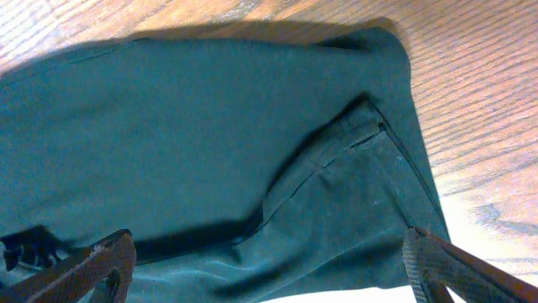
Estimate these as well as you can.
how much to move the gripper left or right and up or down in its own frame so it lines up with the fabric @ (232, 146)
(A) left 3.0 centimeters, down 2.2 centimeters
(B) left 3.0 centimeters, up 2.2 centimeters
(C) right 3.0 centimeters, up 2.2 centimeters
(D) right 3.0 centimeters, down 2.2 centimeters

A

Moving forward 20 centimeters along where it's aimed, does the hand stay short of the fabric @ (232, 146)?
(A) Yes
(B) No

B

